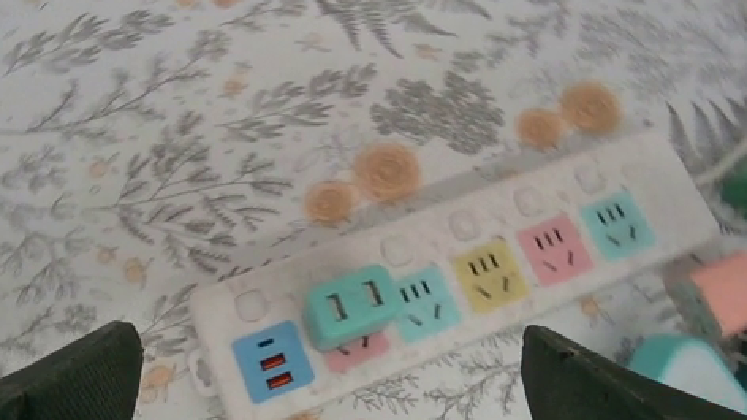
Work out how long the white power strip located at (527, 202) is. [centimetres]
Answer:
30.0
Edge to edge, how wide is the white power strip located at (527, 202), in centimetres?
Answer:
7.8
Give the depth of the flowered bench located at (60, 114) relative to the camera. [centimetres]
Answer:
38.0
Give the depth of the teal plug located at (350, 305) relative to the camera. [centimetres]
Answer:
28.2
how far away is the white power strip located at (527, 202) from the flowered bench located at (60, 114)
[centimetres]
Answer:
28.5
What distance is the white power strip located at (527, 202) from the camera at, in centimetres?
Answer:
35.4
